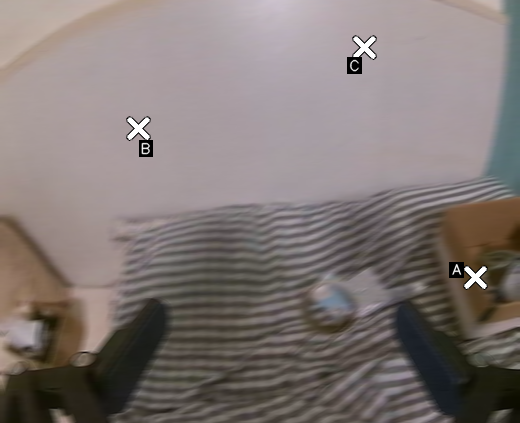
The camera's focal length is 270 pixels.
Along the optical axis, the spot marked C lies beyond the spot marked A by 4.5 inches.
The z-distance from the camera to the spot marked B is 17.0 inches.
